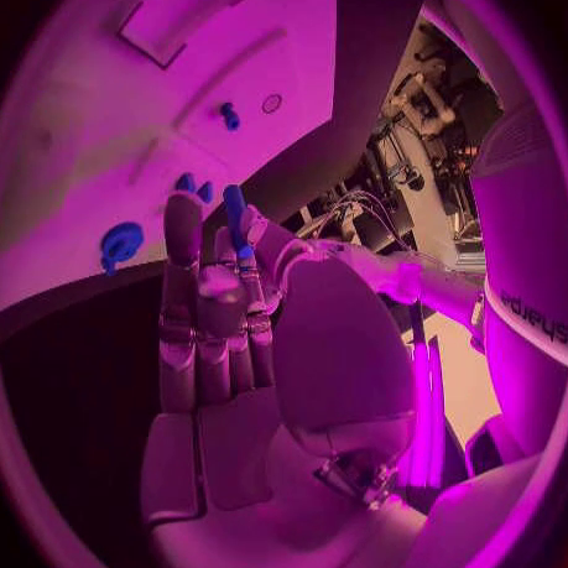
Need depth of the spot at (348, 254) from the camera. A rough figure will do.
Approx. 36 centimetres.

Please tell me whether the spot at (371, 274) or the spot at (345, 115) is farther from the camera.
The spot at (371, 274).

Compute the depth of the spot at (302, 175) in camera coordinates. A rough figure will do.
Approx. 37 centimetres.

